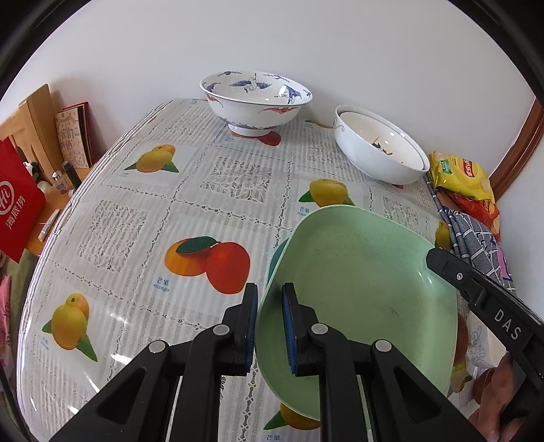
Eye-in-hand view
The distance from the camera to the spot at pixel [272, 169] is 27 cm.
From the viewpoint of this photo, the spot at pixel [291, 398] is 9 cm away.
The spot at pixel [291, 168] appears at a camera distance of 28 cm.
Of the spot at pixel [352, 165] and the spot at pixel [363, 326], the one farther from the camera is the spot at pixel [352, 165].
The range from the camera to the spot at pixel [412, 310] is 13 cm.
From the viewpoint of this photo, the spot at pixel [354, 119] is 34 cm away.
